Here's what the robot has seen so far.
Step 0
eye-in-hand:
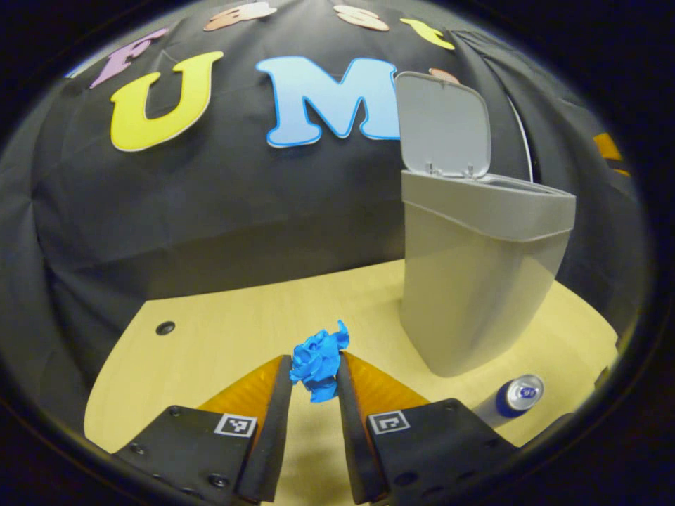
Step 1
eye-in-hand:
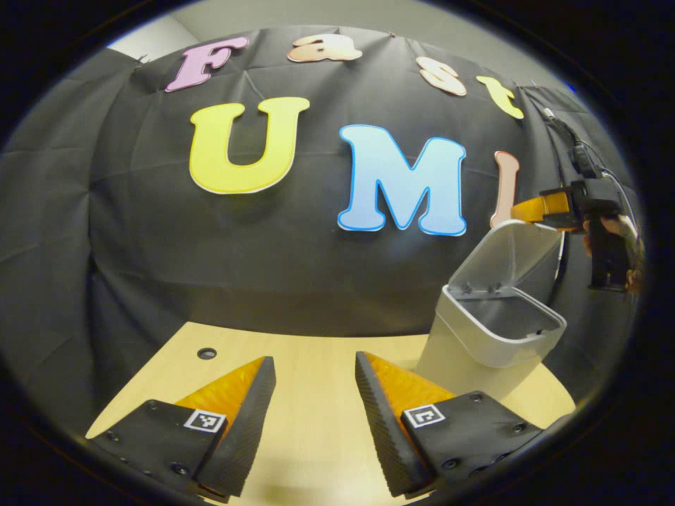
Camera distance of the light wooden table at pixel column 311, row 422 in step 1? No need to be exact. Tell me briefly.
About 331 mm from the camera.
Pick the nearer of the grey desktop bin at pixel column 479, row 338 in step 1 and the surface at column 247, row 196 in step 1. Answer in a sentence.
I'd say the grey desktop bin at pixel column 479, row 338 in step 1.
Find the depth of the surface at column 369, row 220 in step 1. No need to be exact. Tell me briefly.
Depth: 566 mm.
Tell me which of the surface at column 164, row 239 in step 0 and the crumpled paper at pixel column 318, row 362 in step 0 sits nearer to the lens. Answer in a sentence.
That's the crumpled paper at pixel column 318, row 362 in step 0.
